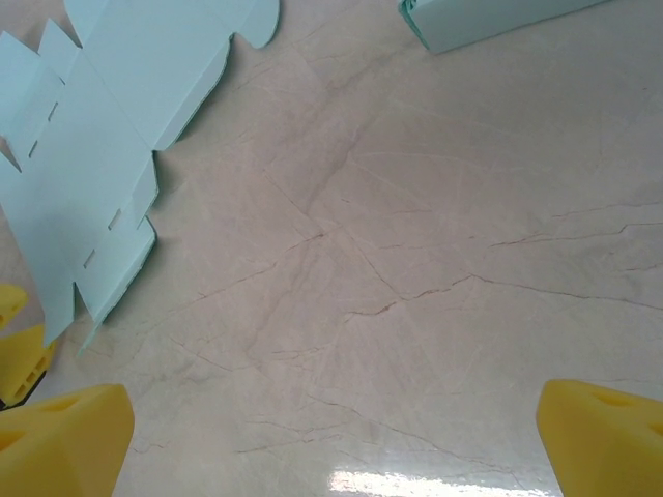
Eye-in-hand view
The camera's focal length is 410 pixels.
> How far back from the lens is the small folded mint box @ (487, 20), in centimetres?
17.3 centimetres
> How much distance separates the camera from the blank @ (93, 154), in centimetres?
33.9 centimetres
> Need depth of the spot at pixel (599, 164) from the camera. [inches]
6.5 inches
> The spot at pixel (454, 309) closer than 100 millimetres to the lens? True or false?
False
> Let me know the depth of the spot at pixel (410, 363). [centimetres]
19.9 centimetres
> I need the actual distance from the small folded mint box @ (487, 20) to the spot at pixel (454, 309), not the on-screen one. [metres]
0.128 metres
